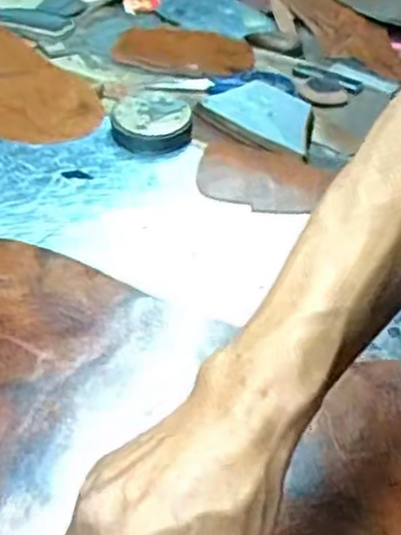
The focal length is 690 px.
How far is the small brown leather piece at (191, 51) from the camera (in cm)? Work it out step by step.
Edge pixels: (115, 42), (254, 62)
True span ≈ 17.5 cm
Span in pixels = sqrt((254 - 115)^2 + (62 - 42)^2) = 140 px
Depth = focal length * true span / span in pixels = 690 * 17.5 / 140 = 86.2 cm
